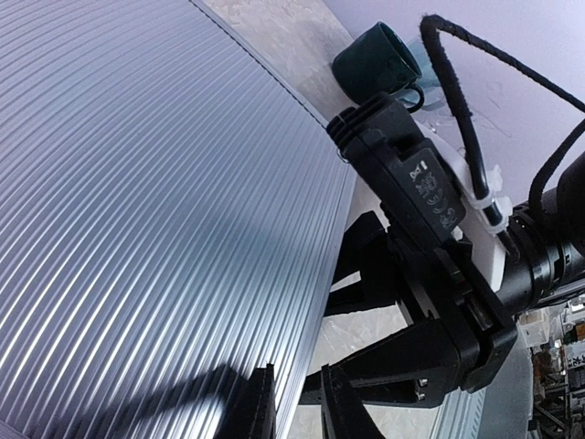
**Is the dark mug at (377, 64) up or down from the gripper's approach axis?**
Up

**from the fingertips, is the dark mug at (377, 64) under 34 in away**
Yes

